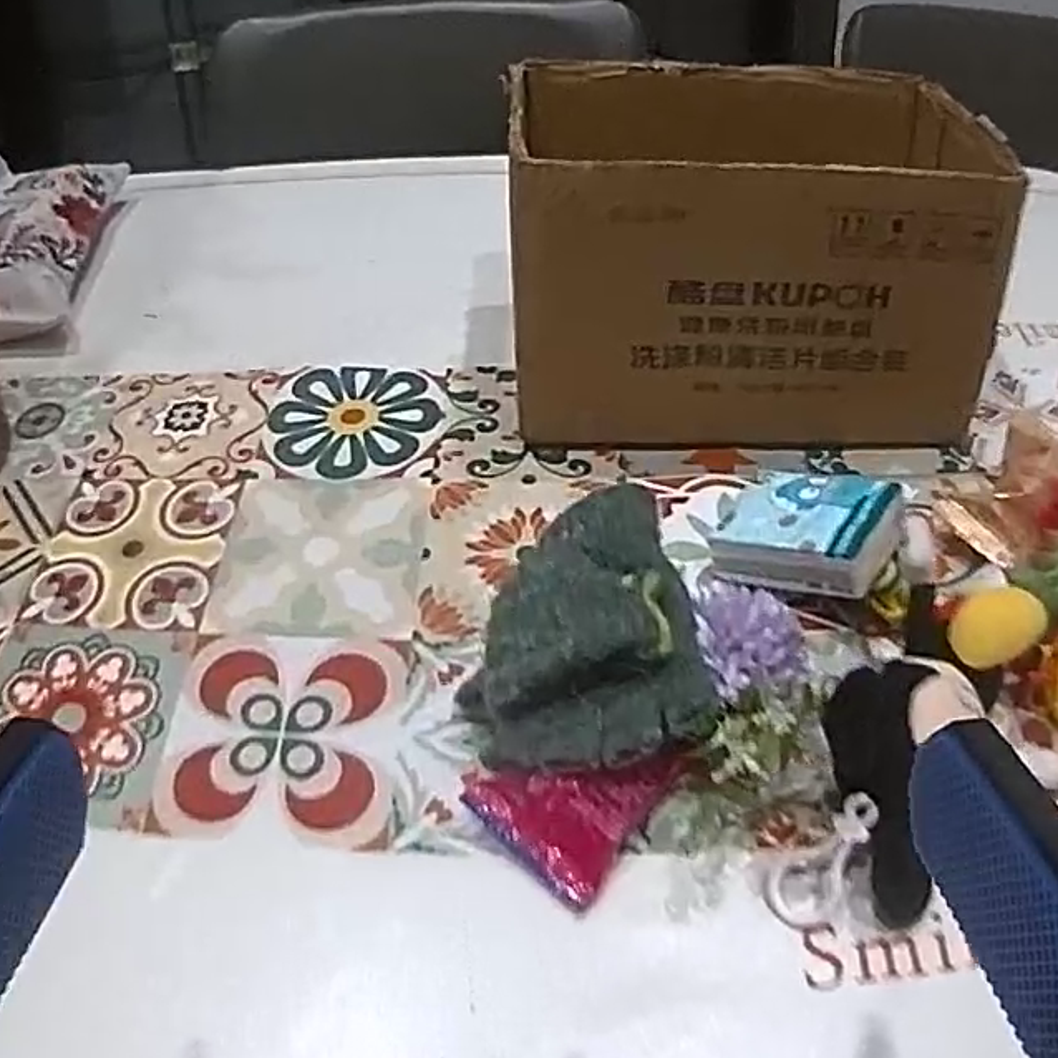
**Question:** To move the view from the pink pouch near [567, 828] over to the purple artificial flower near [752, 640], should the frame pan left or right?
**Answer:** right

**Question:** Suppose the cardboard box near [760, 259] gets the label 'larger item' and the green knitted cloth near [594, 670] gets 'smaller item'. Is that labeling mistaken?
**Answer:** no

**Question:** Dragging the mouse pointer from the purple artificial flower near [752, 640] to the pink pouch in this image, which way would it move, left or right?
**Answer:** left

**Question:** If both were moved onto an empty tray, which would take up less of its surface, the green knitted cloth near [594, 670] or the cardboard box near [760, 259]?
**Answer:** the green knitted cloth

